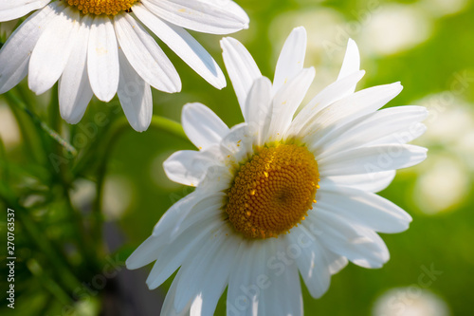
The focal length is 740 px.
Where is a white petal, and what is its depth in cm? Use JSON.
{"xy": [374, 130], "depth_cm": 13.7}
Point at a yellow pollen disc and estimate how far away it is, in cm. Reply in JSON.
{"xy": [273, 191], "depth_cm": 14.0}
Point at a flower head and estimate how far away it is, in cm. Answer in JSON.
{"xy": [281, 187], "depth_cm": 14.0}
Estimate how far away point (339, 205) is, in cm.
14.6
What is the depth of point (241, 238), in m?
0.149
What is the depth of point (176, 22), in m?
0.135
